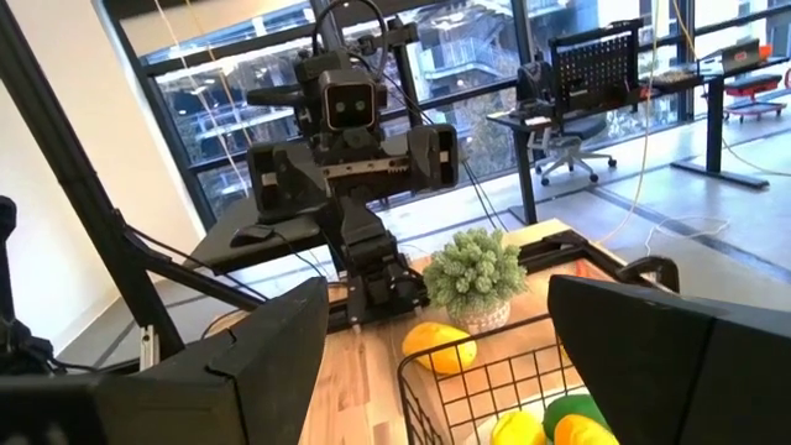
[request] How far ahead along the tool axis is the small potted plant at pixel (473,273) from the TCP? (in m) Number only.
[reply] 0.376
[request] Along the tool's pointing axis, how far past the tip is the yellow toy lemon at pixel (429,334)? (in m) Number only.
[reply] 0.349
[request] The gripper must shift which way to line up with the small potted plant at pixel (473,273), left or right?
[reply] right
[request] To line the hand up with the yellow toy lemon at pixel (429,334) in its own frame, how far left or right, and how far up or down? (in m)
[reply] right 0.024; down 0.269
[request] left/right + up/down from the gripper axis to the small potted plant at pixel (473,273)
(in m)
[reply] right 0.083; down 0.193
